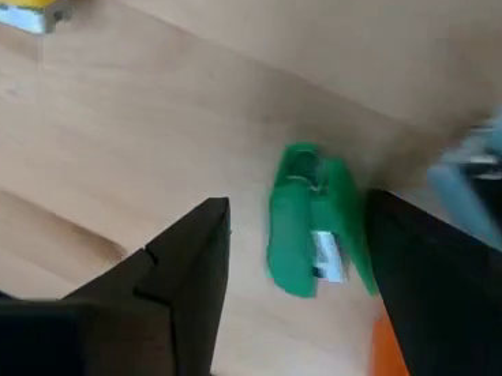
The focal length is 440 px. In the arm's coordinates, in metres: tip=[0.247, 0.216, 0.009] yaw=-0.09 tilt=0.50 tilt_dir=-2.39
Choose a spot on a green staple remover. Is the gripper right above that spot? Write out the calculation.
Green staple remover: pixel (310, 237)
Spot straight below the gripper: (296, 209)
Offset right in the picture: about 0.005 m
Offset up in the picture: about -0.001 m
Picture right, in the arm's axes = (cos(yaw), sin(yaw)) = (cos(-0.09), sin(-0.09)) = (0.996, -0.090)
Picture up, in the arm's axes = (-sin(yaw), cos(yaw)) = (0.090, 0.996)
Move = offset right * picture right + offset up * picture up = 0.005 * (0.996, -0.090) + (-0.001) * (0.090, 0.996) = (0.005, -0.001) m
Target = tip + move = (0.247, 0.216) + (0.005, -0.001) = (0.252, 0.215) m
Length of the move = sqrt(0.005^2 + (-0.001)^2) = 0.005 m
Lined up (within 0.02 m)? 0.005 < 0.02, so yes
